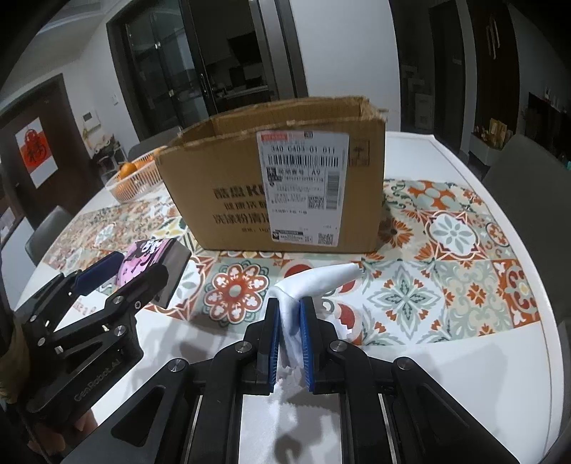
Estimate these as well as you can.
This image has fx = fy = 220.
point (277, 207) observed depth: 21 centimetres
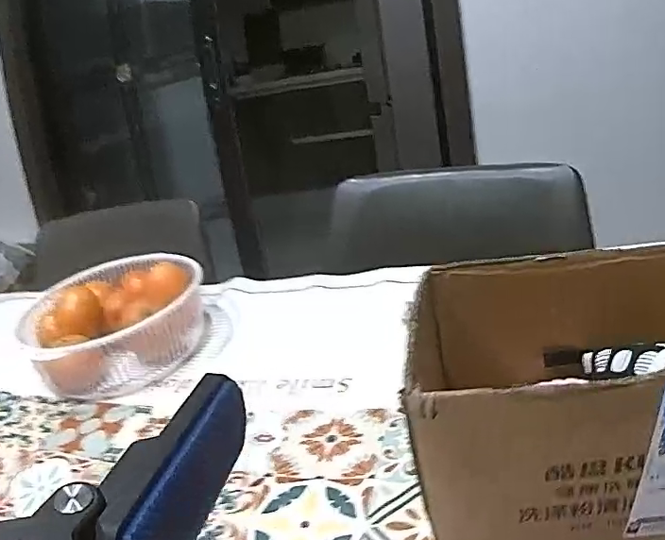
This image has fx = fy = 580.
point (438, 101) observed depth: 152 centimetres
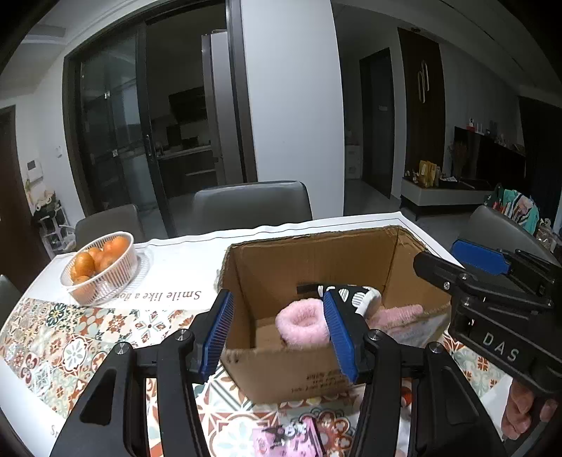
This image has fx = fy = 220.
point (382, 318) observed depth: 23 centimetres
